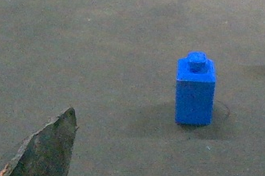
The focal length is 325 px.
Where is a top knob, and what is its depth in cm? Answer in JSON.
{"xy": [196, 58], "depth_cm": 38.5}
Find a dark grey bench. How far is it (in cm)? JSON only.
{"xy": [78, 33], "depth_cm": 62.6}
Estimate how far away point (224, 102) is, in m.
0.456
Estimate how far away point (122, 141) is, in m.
0.389
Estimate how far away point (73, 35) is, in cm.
62.2
